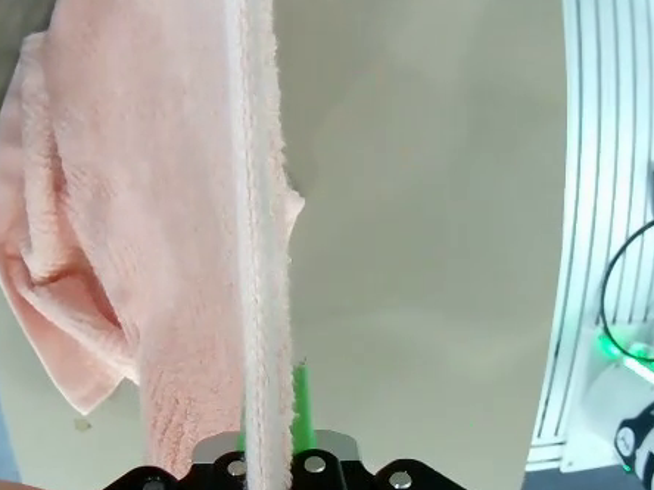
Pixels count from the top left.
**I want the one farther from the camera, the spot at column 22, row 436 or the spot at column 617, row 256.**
The spot at column 617, row 256 is deeper.

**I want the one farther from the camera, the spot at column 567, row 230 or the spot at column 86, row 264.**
The spot at column 567, row 230 is deeper.

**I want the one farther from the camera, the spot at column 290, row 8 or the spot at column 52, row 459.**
The spot at column 52, row 459 is deeper.

